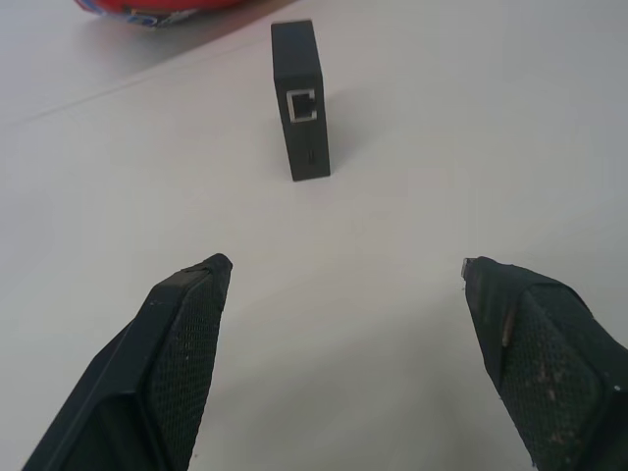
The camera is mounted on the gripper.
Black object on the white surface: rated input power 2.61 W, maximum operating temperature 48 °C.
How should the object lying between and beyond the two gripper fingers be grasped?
Gently, by its two long sides
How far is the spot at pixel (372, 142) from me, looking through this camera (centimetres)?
20.2 cm
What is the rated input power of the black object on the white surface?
2.61 W
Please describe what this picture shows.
Two dark gripper fingers are positioned over a white surface on which a small black box-shaped device with a square port lies, with part of a shiny red object visible at the upper left.
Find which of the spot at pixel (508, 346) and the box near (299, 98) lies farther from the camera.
the box near (299, 98)
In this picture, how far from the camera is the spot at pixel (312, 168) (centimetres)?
18.1 cm
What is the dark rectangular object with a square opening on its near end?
A small black box-shaped device with a port
